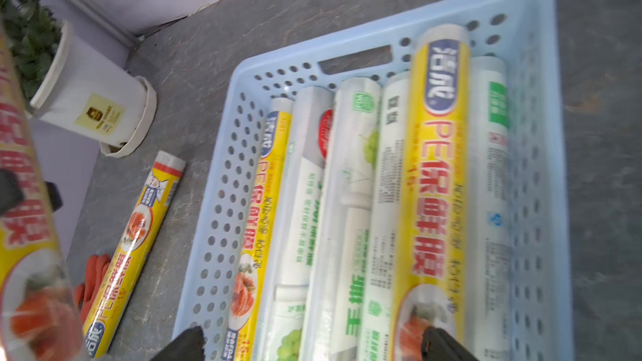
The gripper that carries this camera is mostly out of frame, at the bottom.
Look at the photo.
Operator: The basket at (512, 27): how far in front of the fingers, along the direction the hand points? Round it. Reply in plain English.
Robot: 14 cm ahead.
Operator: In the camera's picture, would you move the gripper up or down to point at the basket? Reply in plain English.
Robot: It's up.
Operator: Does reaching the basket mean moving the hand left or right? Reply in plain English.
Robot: The answer is right.
